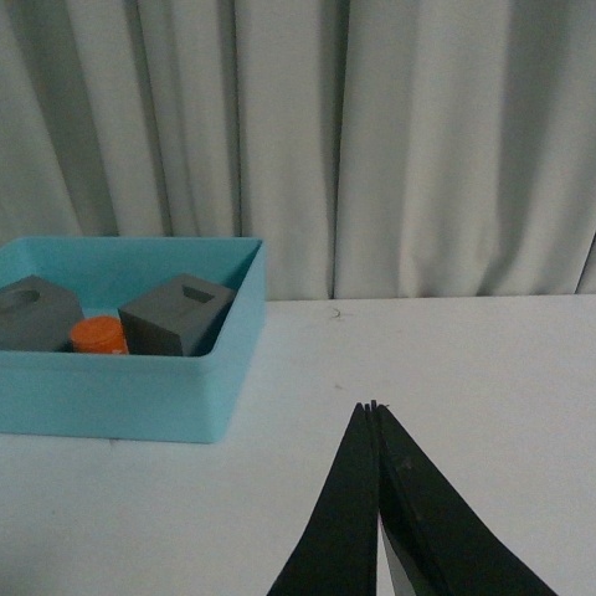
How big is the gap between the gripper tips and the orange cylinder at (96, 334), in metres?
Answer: 0.418m.
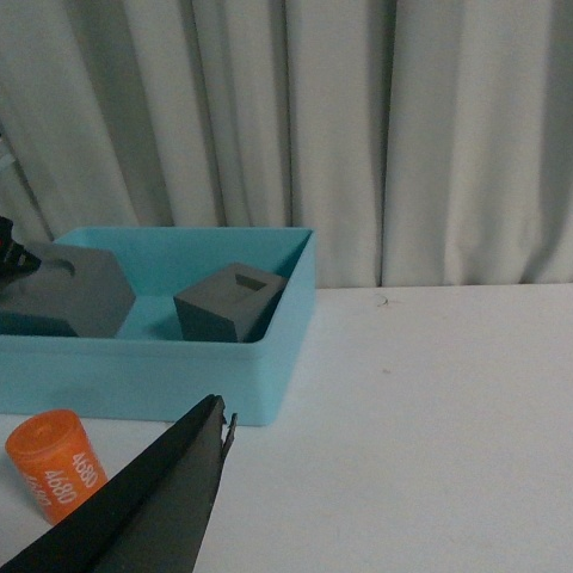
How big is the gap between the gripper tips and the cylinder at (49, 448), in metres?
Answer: 0.322m.
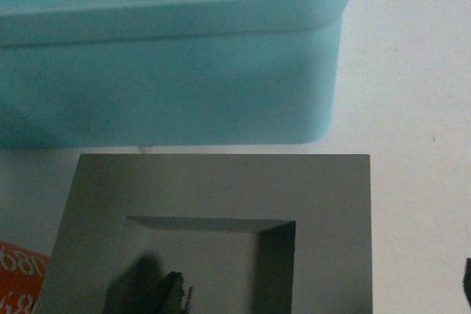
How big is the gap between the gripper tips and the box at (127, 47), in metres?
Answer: 0.096m.
